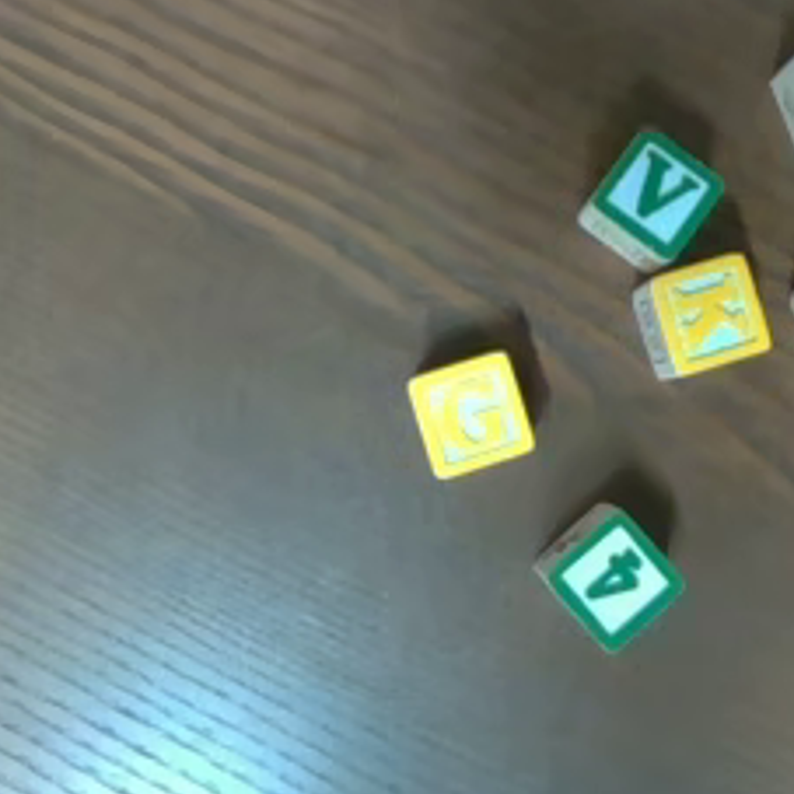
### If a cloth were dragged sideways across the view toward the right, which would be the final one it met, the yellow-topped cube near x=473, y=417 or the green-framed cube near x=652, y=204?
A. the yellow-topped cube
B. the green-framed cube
B

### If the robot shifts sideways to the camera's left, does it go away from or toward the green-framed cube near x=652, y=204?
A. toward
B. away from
B

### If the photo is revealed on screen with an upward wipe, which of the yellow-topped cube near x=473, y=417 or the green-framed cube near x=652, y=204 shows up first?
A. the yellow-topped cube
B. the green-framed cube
A

